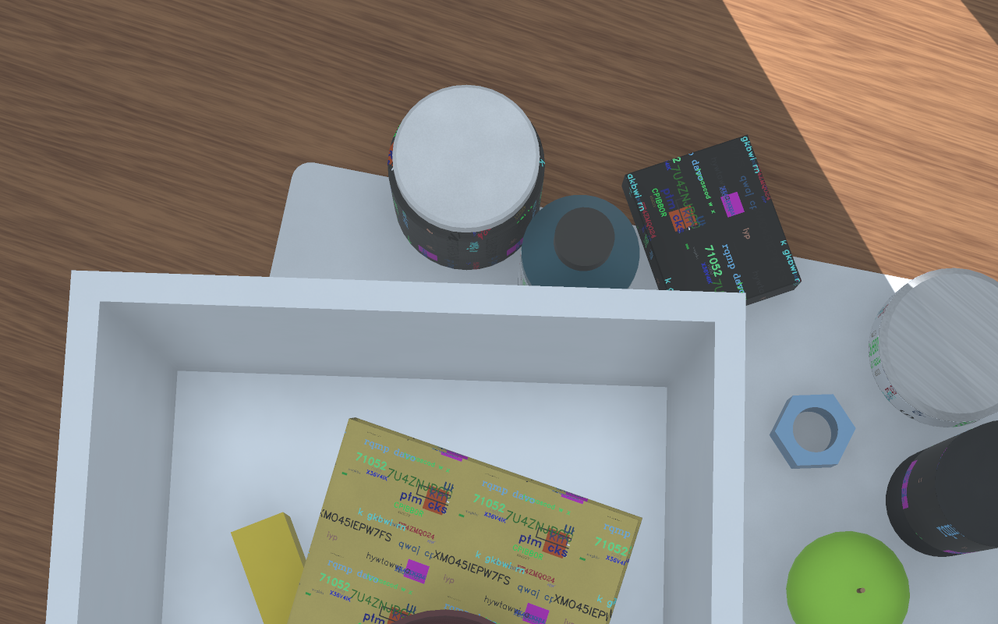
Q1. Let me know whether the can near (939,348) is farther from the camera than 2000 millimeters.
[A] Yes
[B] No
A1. [B]

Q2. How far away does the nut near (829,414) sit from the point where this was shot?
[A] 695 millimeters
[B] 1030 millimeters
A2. [B]

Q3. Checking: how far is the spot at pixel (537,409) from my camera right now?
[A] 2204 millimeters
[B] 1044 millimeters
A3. [B]

